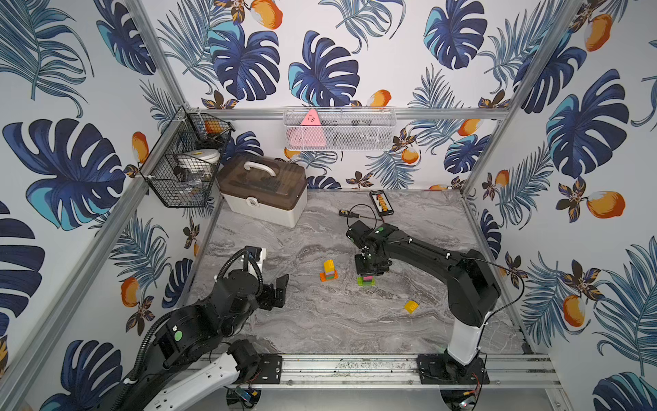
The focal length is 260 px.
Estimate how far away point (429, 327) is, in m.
0.840
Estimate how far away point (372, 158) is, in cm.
113.5
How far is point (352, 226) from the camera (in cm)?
74.6
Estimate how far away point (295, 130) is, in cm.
94.5
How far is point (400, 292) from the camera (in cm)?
91.4
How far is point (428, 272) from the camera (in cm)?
56.9
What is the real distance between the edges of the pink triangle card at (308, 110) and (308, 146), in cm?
12.6
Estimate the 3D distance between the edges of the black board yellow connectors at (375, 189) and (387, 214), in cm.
14.2
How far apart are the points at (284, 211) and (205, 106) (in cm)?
47.9
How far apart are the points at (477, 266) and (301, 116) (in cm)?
74.7
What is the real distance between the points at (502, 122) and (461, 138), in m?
0.143
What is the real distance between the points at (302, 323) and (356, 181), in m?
0.683
